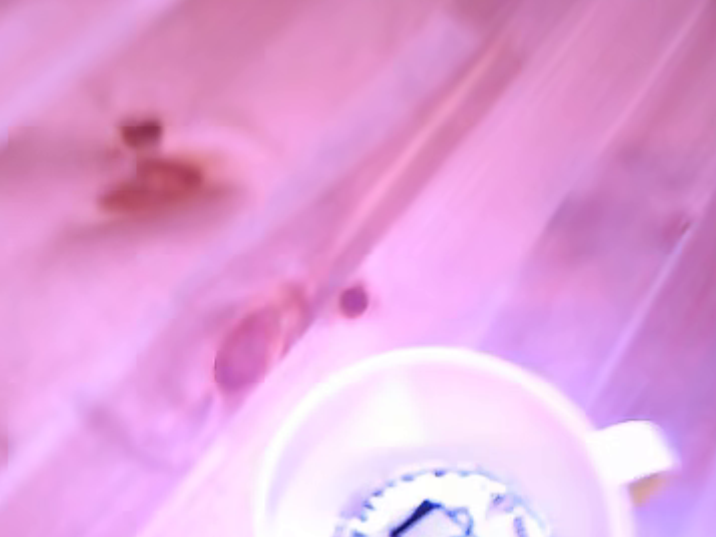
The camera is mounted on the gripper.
Operator: I'd like the distance from the camera to the point at (x=3, y=233).
Robot: 32.7 centimeters
Operator: Straight-line distance, the point at (x=309, y=505) to the point at (x=353, y=357)?
Robot: 9.6 centimeters
Operator: Tell me the distance between the camera and the point at (x=99, y=441).
Robot: 28.4 centimeters
Operator: From where the camera sits, does the point at (x=309, y=457) lie nearer than the point at (x=353, y=357)?
Robot: Yes
Operator: How far is the point at (x=474, y=213) from where the picture was taken?
Robot: 34.7 centimeters
